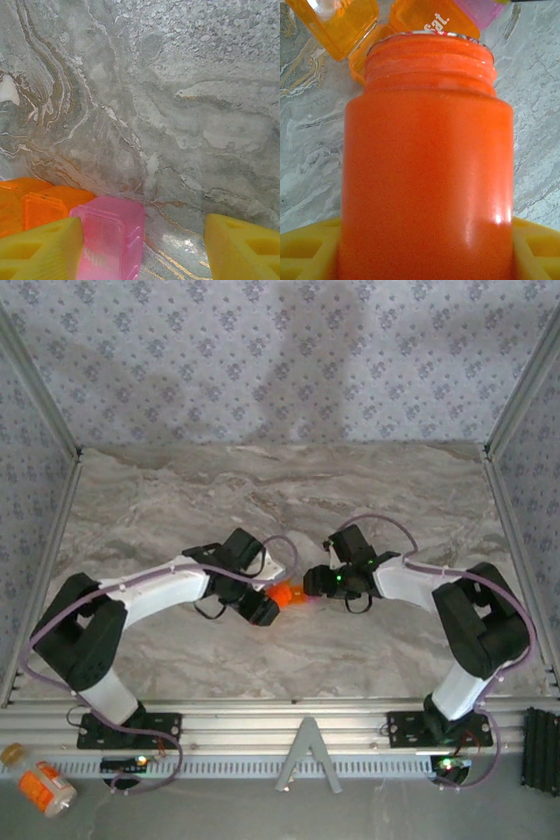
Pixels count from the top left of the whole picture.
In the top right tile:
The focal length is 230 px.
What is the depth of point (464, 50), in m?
0.062
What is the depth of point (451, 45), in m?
0.060
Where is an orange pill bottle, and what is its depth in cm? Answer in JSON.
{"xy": [428, 175], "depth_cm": 5.4}
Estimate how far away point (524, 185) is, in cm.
15.4
